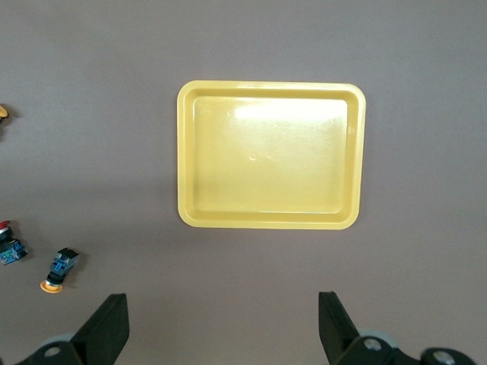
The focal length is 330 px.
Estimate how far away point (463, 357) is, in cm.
9.5
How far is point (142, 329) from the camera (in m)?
0.662
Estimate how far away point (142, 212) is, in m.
0.628
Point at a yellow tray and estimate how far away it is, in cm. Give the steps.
Location: (270, 151)
Edge pixels: (177, 153), (362, 157)
Apparent size = √((362 − 177)² + (157 − 153)²) = 185 px
Physical size ≈ 33.4 cm
Depth = focal length × physical size / apparent size = 330 × 33.4 / 185 = 59.6 cm
